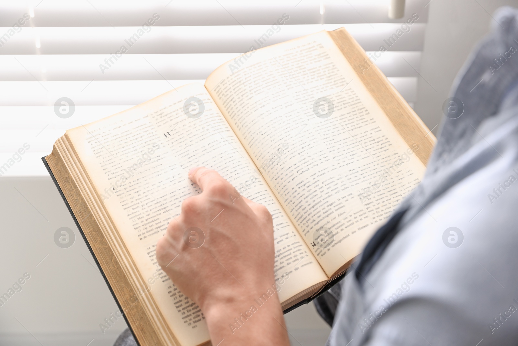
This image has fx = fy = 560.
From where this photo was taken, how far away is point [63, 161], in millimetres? roughly 668 millimetres
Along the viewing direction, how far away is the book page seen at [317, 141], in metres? roughly 0.684 metres
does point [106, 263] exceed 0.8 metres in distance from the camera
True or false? false
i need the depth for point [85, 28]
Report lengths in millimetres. roughly 926 millimetres
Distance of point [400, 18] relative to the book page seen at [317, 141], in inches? roughly 14.4 inches
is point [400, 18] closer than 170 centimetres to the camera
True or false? true
